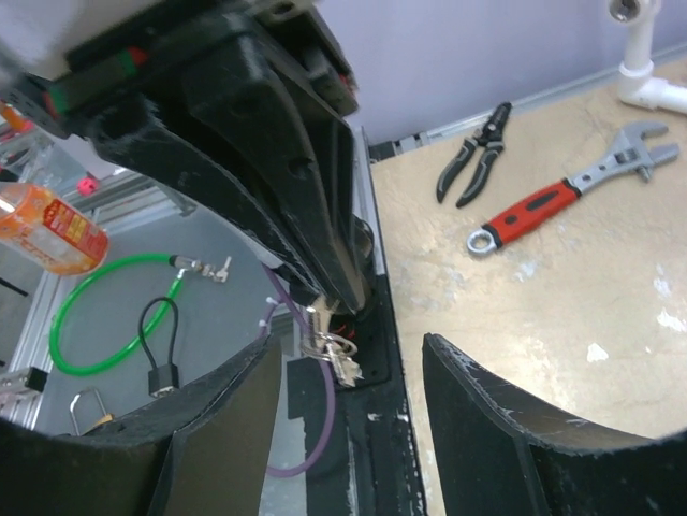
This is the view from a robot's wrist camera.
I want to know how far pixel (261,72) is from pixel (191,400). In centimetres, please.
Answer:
7.7
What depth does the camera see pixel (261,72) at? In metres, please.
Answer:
0.114
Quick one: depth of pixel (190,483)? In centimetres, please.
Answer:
6.5
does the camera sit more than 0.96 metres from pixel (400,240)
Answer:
no
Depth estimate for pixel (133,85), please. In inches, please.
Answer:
4.7
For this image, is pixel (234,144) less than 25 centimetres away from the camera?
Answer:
yes
